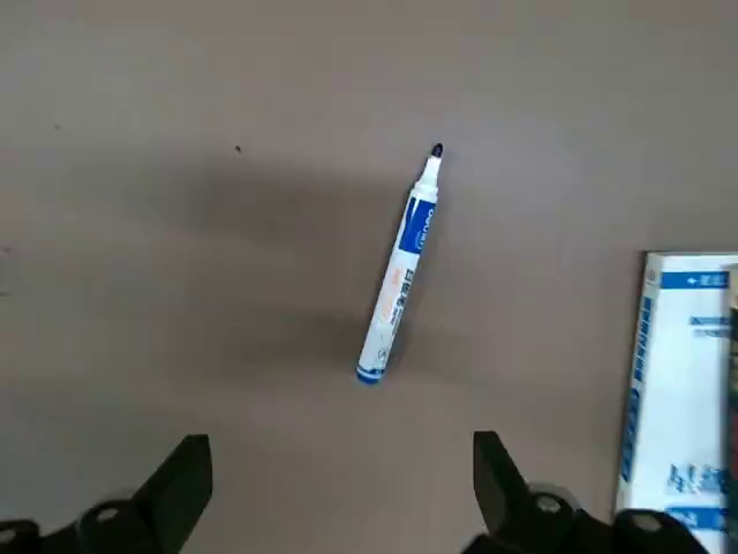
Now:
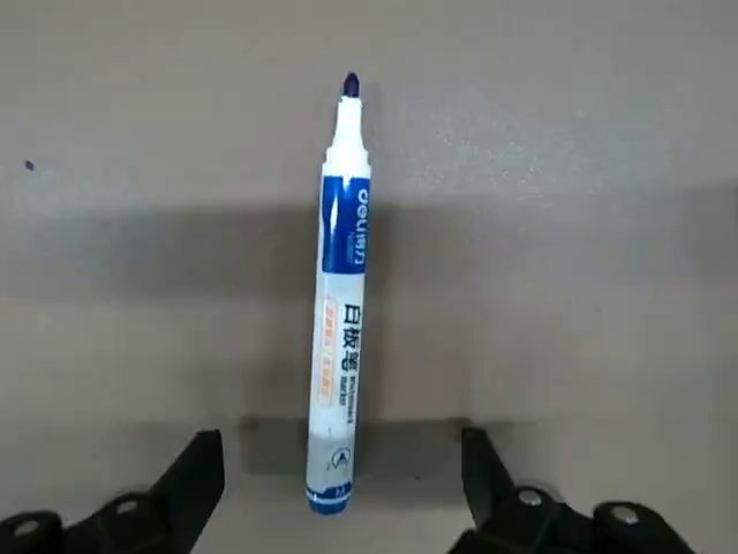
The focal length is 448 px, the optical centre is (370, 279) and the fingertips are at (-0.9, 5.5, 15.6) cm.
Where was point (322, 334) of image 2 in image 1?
[390, 281]
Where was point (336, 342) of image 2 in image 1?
[397, 288]
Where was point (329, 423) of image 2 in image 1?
[381, 332]
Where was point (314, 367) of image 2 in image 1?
[380, 298]
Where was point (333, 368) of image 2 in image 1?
[391, 302]
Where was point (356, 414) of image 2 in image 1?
[396, 332]
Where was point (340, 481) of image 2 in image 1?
[379, 367]
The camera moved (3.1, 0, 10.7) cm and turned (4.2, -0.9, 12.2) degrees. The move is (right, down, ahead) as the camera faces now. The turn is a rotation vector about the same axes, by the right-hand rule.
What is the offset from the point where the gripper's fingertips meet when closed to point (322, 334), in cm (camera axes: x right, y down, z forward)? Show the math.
In image 1: (390, 281)
Lens distortion: small
With the camera's turn undone = (390, 281) rotated by (-4.2, 0.9, -12.2) degrees = (401, 309)
Parallax in x = 401 - 322 = 79 px
Pixels from centre = 401 - 370 = 31 px
Depth = (focal length · move right - pixels from centre · move ahead) / parallax = (448 · 3.1 - 31 · 10.7) / 79 = (1388.8 - 331.7) / 79 = 1057.1 / 79 = 13.4 cm
Right of the camera = (x - centre x) · depth / focal length = (322 - 370) · 13.4 / 448 = -1.4 cm
Down from the camera = (y - centre y) · depth / focal length = (334 - 279) · 13.4 / 448 = 1.6 cm
Offset = (right, down, depth) - fingertips = (-1.4, 1.6, 13.4) - (-0.9, 5.5, 15.6) = (-0.5, -3.9, -2.2) cm
Between the fingers? no
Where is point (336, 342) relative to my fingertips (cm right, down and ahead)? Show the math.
In image 1: (397, 288)
Lens distortion: small
With the camera's turn undone = (397, 288) rotated by (-4.2, 0.9, -12.2) degrees = (409, 314)
Parallax in x = 409 - 336 = 73 px
Pixels from centre = 409 - 370 = 39 px
Depth = (focal length · move right - pixels from centre · move ahead) / parallax = (448 · 3.1 - 39 · 10.7) / 73 = (1388.8 - 417.3) / 73 = 971.5 / 73 = 13.3 cm
Right of the camera = (x - centre x) · depth / focal length = (336 - 370) · 13.3 / 448 = -1.0 cm
Down from the camera = (y - centre y) · depth / focal length = (342 - 279) · 13.3 / 448 = 1.9 cm
Offset = (right, down, depth) - fingertips = (-1.0, 1.9, 13.3) - (-0.9, 5.5, 15.6) = (-0.1, -3.6, -2.3) cm
Between the fingers? no
